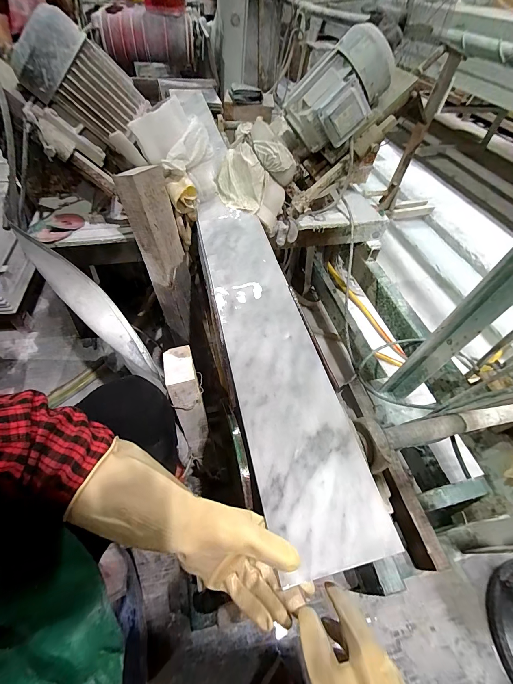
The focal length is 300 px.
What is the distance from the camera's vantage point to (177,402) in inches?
20.33

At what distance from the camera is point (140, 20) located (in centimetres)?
134.2

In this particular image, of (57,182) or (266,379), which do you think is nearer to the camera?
(266,379)

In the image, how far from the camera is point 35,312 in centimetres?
130.7

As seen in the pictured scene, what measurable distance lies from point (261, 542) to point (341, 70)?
89.7 cm

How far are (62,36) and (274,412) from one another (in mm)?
724

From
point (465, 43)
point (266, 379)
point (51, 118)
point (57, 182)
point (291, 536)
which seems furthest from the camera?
point (465, 43)

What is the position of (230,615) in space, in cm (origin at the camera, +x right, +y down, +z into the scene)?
(-5.6, 55.8, 62.7)

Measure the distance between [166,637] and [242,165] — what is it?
127.8cm

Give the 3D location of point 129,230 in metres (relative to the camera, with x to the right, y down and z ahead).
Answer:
(-0.338, -0.297, 0.763)

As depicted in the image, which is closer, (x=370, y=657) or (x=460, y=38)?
(x=370, y=657)

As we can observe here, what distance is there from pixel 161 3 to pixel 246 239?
1.656 meters

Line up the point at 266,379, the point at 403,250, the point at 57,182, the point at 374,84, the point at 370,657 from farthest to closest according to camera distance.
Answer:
the point at 403,250 → the point at 57,182 → the point at 374,84 → the point at 266,379 → the point at 370,657

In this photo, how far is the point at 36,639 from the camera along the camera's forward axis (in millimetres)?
291

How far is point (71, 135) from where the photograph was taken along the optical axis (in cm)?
58.1

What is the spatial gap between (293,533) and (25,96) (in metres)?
0.867

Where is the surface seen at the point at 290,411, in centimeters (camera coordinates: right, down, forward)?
(4.9, 10.2, 44.7)

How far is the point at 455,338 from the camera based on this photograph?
2.232ft

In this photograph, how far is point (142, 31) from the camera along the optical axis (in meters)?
1.402

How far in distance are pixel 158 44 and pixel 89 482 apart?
7.157 ft

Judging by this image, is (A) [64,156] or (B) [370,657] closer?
(B) [370,657]

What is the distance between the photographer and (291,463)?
1.322 feet

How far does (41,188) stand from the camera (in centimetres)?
77.4
